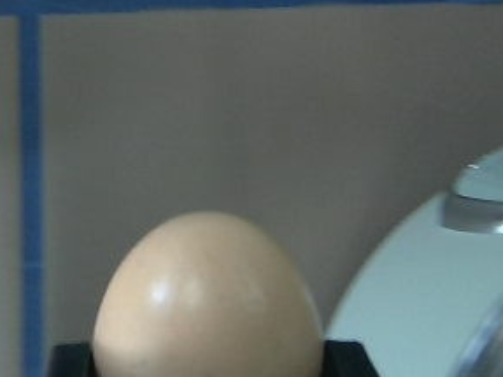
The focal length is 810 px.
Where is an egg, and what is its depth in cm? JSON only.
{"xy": [209, 349], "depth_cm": 14.1}
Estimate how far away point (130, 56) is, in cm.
36.9
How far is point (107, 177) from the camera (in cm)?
36.4
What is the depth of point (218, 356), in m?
0.141
